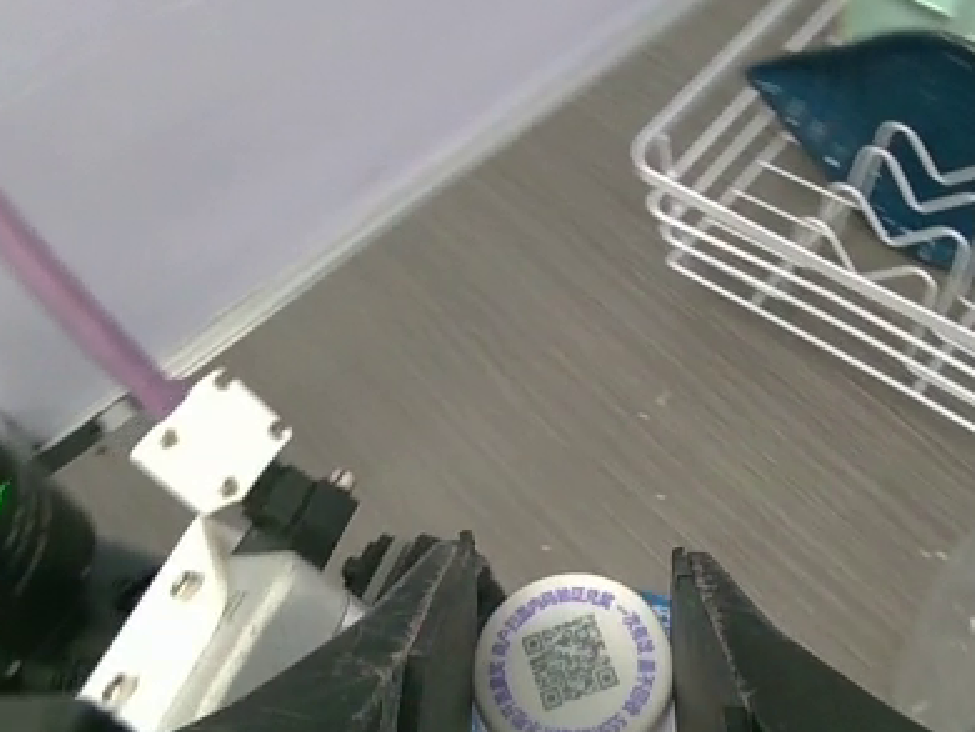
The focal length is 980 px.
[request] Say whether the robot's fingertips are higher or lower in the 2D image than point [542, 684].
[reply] higher
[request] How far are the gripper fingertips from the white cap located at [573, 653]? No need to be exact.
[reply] 2cm
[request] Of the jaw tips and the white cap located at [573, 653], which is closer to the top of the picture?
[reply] the jaw tips
